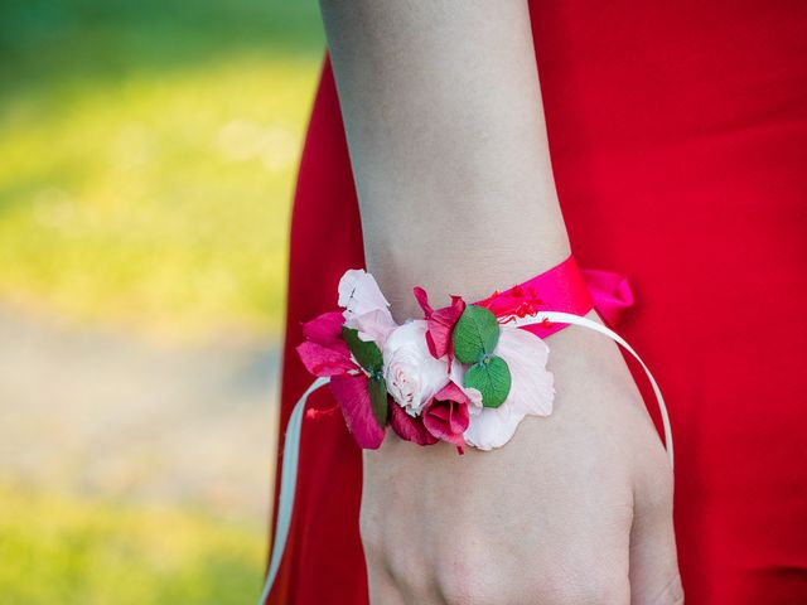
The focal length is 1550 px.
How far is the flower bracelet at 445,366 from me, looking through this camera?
It's roughly 41.6 cm from the lens.

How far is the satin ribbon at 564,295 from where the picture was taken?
Maybe 41.7 cm.

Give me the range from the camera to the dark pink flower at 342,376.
I'd say 43.2 cm.

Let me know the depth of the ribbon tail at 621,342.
The depth is 42.4 cm.

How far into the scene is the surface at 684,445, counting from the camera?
It's about 46.3 cm away.

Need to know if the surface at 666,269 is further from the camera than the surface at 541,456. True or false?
True.

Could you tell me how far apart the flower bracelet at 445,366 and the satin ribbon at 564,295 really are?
Just about 3.7 cm.

